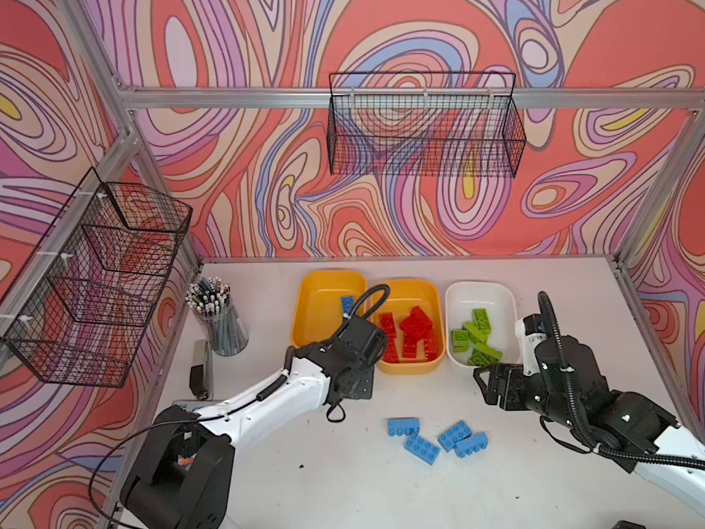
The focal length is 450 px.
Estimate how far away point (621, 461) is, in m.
0.54
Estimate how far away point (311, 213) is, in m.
1.18
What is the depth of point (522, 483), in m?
0.85
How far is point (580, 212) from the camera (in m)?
1.18
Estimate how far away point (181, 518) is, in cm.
43.7
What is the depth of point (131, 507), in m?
0.46
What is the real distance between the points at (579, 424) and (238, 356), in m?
0.77
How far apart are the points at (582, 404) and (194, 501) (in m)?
0.45
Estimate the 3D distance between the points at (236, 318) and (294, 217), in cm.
32.5
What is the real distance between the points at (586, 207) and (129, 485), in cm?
113.9
